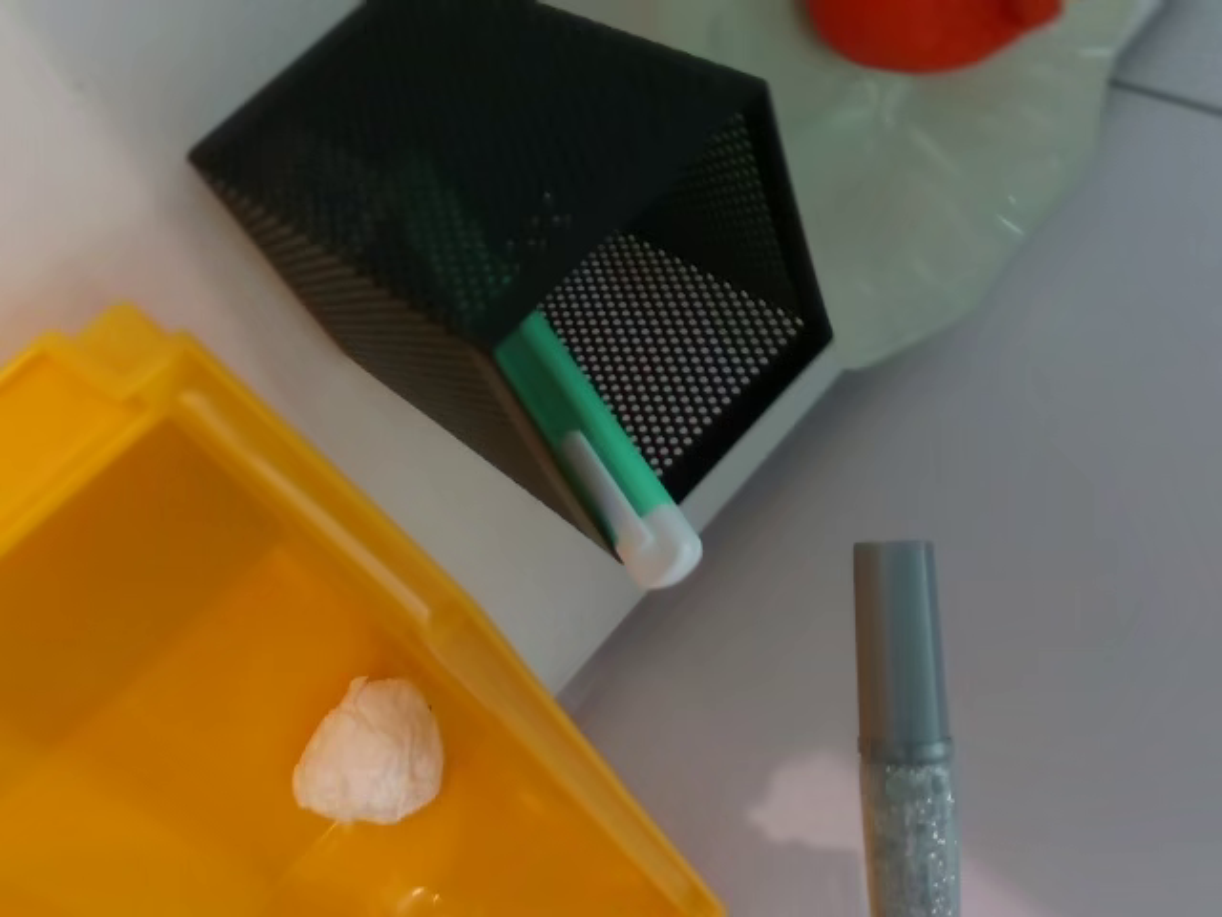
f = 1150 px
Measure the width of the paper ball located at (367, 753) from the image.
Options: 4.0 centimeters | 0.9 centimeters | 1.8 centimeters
4.0 centimeters
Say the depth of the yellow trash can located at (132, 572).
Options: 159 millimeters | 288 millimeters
288 millimeters
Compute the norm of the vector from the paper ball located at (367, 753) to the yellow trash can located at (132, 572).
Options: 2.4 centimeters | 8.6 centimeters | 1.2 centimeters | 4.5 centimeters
8.6 centimeters
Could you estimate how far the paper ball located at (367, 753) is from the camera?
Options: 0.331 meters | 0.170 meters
0.331 meters
